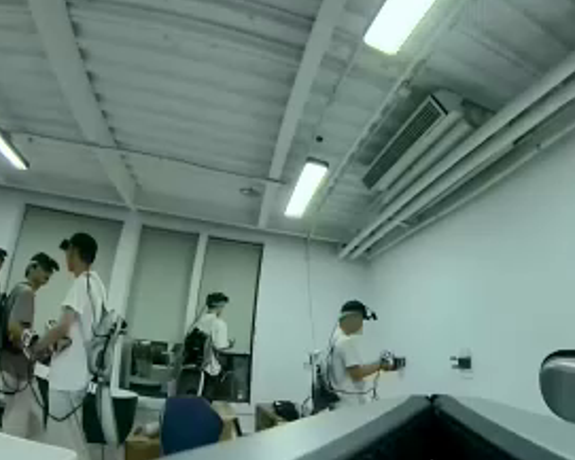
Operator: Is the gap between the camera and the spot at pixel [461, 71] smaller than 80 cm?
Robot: No
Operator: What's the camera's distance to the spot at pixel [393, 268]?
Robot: The camera is 3.926 m from the spot at pixel [393, 268].
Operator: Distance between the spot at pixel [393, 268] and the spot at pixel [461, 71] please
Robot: Approximately 2.651 m.
